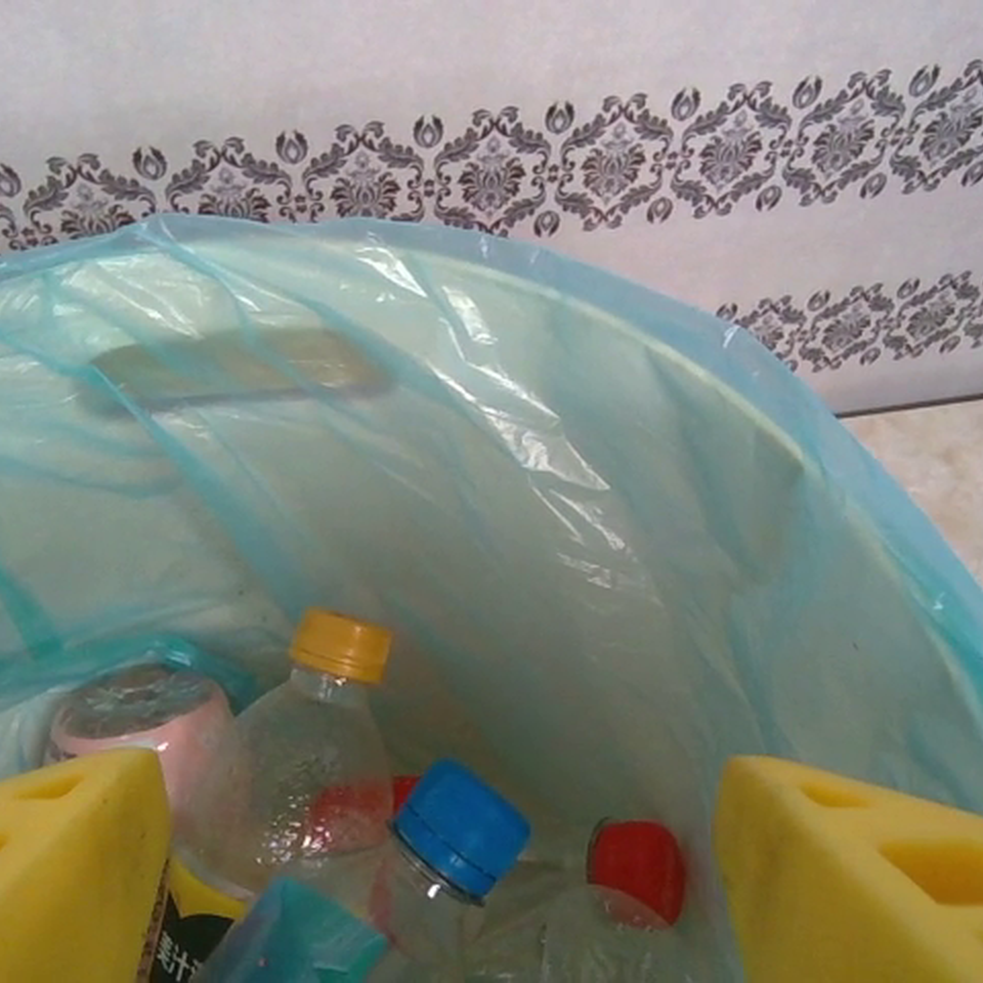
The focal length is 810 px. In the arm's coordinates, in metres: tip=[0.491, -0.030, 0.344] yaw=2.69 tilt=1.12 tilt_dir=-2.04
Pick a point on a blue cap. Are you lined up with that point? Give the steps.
Blue cap: at (463, 830)
Where the gripper would land if lowered vertically: (427, 962)
Offset right in the image ~ 0.008 m
Offset up in the image ~ 0.026 m
Image right, in the arm's axes = (cos(yaw), sin(yaw)) = (cos(2.69), sin(2.69)) = (-0.900, 0.436)
Image up, in the arm's axes = (-sin(yaw), cos(yaw)) = (-0.436, -0.900)
Move = offset right * image right + offset up * image up = 0.008 * (-0.900, 0.436) + 0.026 * (-0.436, -0.900) = (-0.019, -0.020) m
Goal = tip + move = (0.491, -0.030) + (-0.019, -0.020) = (0.472, -0.050) m
Length of the move = sqrt((-0.019)**2 + (-0.020)**2) = 0.028 m
Lined up (within 0.02 m)? 0.028 >= 0.02, so no
